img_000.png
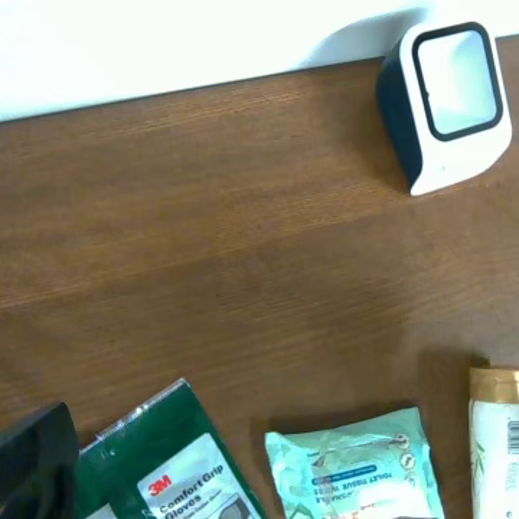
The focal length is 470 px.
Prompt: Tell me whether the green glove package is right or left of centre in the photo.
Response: right

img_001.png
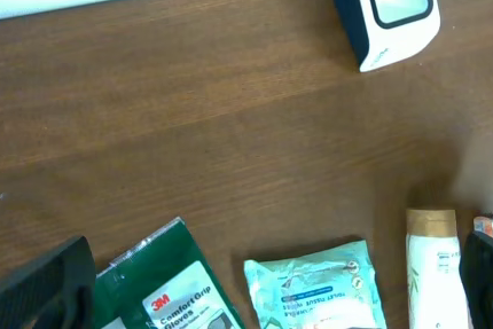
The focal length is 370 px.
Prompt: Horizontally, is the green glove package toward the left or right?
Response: left

